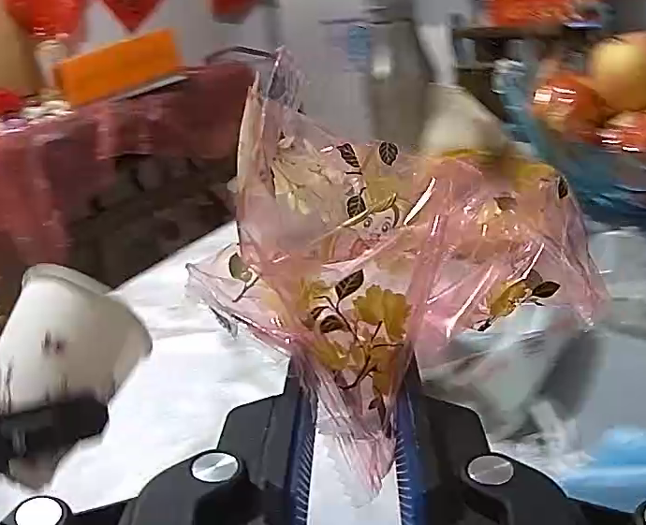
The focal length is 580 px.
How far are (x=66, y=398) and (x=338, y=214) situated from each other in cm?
12.6

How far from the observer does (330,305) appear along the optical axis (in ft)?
0.402

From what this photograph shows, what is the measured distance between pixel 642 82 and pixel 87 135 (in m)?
1.464

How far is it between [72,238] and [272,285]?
1534 mm

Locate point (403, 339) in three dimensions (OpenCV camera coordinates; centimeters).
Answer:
(1.6, 1.6, 11.7)

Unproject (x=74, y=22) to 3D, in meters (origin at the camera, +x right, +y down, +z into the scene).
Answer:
(-1.121, -1.036, 2.229)

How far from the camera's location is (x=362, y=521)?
22.7cm

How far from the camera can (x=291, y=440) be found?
96mm

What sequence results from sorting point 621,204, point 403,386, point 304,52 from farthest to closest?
1. point 304,52
2. point 621,204
3. point 403,386

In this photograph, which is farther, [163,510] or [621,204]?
[621,204]

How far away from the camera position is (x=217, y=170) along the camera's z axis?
73.75 inches

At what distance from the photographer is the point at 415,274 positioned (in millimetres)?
123

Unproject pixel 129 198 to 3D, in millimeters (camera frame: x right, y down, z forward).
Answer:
(-604, -190, 1721)

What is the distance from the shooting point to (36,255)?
1.531 metres

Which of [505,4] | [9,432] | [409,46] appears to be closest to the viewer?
[9,432]

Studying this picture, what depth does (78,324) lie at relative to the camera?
7.72 inches

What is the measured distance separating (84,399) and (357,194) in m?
0.128

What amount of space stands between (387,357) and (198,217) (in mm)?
2382

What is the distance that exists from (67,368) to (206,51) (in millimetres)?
3036

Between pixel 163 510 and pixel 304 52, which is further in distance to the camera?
pixel 304 52

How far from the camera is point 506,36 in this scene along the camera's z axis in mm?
1922

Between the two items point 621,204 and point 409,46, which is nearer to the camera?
point 621,204

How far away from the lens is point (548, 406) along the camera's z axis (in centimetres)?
26.2
